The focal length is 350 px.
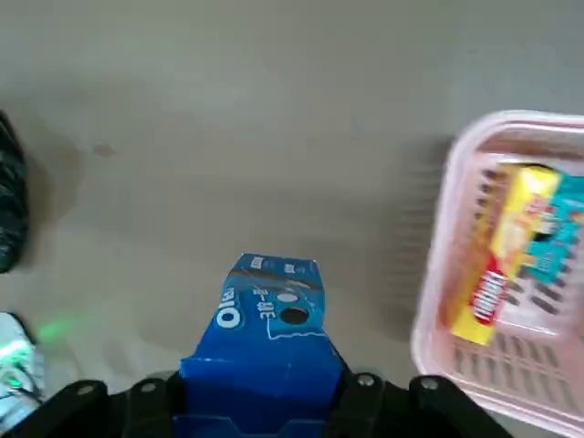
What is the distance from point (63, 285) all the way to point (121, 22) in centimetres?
58.7

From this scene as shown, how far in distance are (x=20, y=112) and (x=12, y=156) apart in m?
0.098

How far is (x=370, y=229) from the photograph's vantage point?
1.663 ft

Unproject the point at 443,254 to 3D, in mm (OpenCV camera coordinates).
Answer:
(144, 32, 336)

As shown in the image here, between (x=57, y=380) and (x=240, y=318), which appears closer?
(x=240, y=318)

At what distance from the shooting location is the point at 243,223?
1.938 ft

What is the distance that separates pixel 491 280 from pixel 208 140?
0.458 metres

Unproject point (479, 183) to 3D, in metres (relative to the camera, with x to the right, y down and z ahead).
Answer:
(0.233, -0.046, 0.440)

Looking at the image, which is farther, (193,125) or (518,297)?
(193,125)

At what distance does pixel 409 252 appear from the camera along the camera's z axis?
49.1 cm

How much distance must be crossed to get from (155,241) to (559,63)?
2.179 ft

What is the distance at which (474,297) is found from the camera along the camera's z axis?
0.381 metres

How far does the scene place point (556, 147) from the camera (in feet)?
1.234

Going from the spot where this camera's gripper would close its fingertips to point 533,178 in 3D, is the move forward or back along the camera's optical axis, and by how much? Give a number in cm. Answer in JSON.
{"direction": "forward", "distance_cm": 18.3}

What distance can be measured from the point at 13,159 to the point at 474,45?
899 millimetres

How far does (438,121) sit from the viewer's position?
0.447 m

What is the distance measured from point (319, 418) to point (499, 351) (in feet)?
1.251

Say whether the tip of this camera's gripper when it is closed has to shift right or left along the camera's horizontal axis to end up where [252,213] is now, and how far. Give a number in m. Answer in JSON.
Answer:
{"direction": "left", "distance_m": 0.059}

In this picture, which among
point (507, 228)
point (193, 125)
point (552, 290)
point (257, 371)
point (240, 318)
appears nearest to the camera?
point (257, 371)

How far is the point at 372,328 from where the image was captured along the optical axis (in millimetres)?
532

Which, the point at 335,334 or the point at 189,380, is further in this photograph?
the point at 335,334

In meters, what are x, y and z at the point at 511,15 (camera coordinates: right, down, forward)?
(0.248, -0.233, 0.398)

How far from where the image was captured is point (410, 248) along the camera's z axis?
0.489 meters

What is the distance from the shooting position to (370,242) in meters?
0.510

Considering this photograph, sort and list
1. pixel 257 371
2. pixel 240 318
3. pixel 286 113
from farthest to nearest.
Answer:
pixel 286 113
pixel 240 318
pixel 257 371

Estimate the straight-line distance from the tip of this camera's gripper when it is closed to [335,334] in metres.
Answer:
0.429

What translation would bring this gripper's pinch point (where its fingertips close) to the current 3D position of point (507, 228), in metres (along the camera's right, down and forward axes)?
(0.225, -0.047, 0.199)
